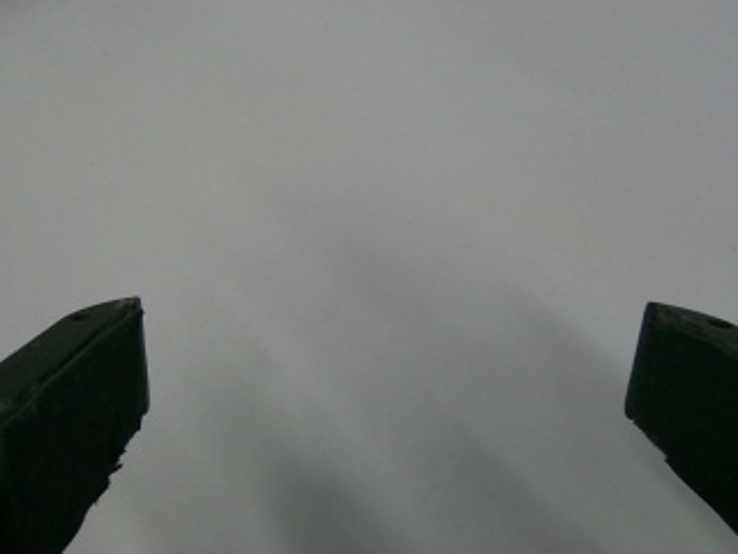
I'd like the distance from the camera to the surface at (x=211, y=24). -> 23.9cm, roughly.
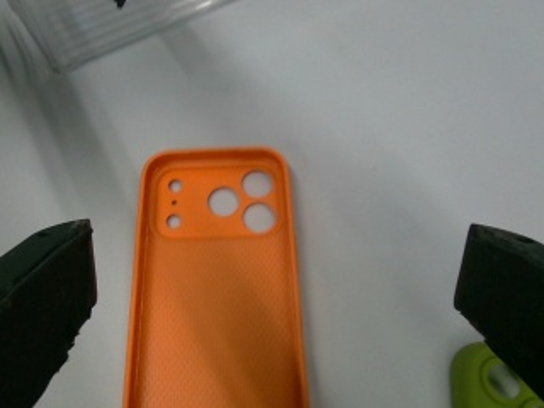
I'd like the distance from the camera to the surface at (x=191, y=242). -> 18.3cm, roughly.
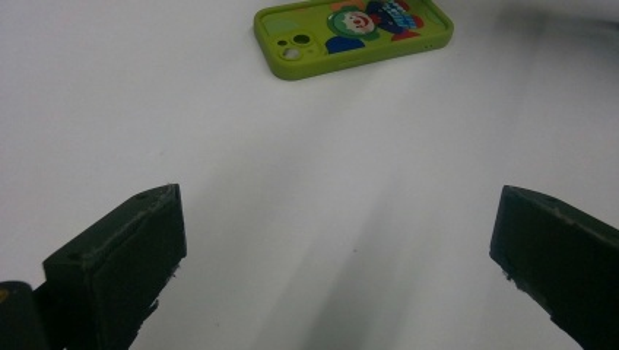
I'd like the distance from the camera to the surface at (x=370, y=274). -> 15.7cm, roughly.
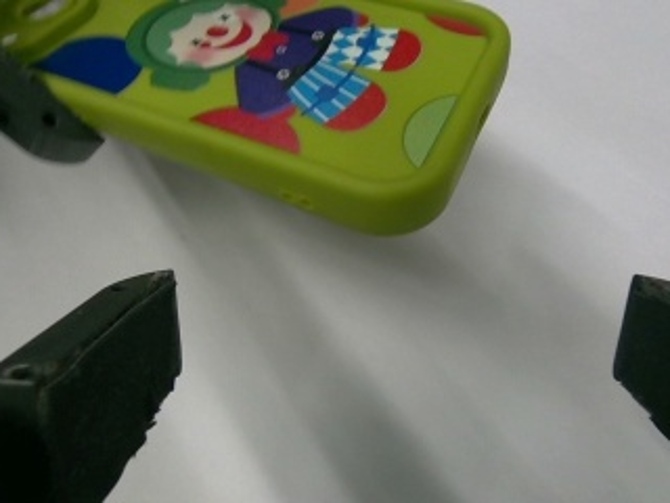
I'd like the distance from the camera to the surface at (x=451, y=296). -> 15.7cm, roughly.
